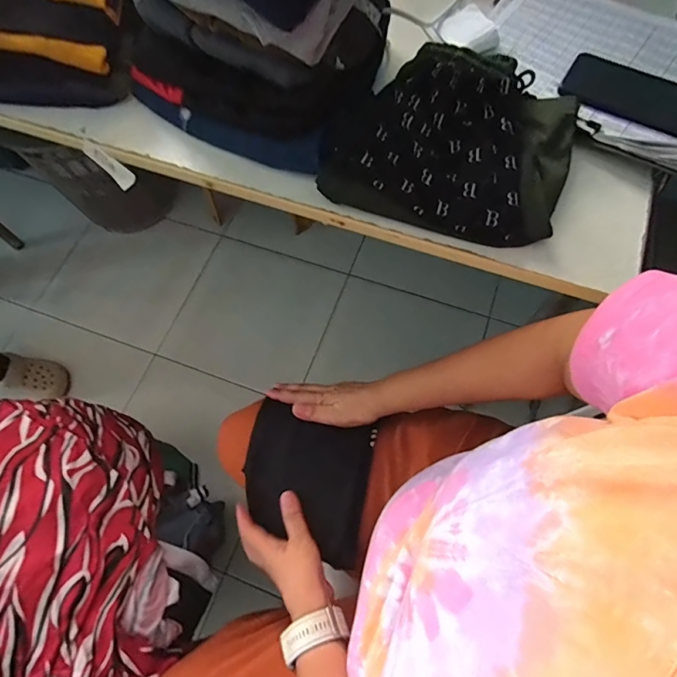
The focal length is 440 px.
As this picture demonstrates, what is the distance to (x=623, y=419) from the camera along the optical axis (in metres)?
0.30

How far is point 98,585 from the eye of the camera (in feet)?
1.80

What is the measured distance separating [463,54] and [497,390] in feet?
1.26

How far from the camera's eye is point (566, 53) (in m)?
0.56

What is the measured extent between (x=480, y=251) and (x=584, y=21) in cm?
37.8

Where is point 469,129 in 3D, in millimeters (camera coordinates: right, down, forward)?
(137, -220, 466)

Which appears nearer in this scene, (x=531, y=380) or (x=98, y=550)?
(x=531, y=380)

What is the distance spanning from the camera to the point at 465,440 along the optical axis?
535 millimetres

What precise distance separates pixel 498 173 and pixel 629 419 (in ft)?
0.90

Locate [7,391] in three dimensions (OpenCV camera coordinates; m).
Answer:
(-0.794, 0.127, 1.063)

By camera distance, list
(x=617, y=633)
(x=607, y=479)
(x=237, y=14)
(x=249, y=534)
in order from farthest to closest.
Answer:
(x=249, y=534)
(x=237, y=14)
(x=607, y=479)
(x=617, y=633)

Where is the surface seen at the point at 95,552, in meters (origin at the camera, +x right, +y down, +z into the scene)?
(-0.306, 0.270, 0.559)

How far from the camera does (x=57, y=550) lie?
0.55 meters

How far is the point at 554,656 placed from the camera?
220 millimetres

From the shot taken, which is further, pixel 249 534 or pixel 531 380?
pixel 249 534

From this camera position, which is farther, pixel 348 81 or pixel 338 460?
pixel 338 460

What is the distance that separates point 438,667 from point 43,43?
68.4 cm

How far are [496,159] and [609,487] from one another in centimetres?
35.2

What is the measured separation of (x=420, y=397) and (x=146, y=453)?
450mm

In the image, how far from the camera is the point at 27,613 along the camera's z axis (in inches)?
20.31

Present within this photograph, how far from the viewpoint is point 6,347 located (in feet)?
3.84

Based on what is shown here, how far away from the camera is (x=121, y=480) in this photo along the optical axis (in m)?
0.63

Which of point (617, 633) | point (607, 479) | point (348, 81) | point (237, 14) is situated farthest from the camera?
point (348, 81)
